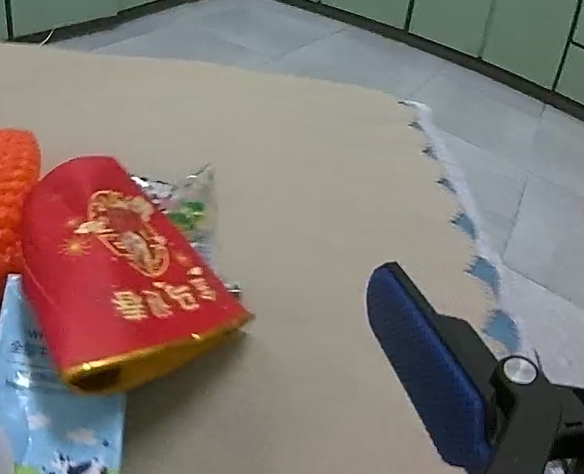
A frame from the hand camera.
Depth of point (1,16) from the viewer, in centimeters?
126.3 centimeters
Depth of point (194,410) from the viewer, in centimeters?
17.3 centimeters
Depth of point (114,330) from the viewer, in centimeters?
12.7 centimeters
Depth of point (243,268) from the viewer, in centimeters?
23.0 centimeters
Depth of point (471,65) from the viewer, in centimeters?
189.1 centimeters
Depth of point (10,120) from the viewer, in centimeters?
28.0 centimeters
